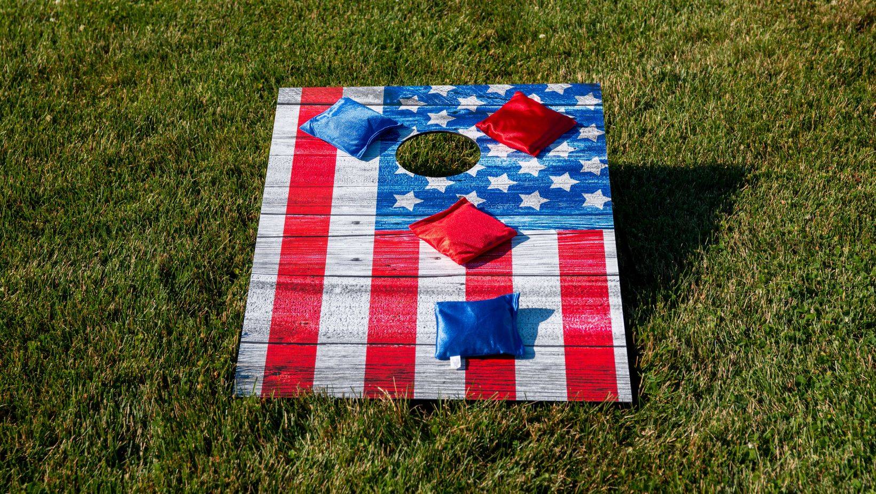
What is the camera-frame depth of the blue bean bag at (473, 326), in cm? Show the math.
Opposite edges: (435, 346), (524, 346)
True span across the view ≈ 37.0 cm
Span in the image = 524 - 435 = 89 px
Focal length ≈ 740 px
Distance = focal length × true span / span in the image = 740 × 37.0 / 89 = 307.6 cm
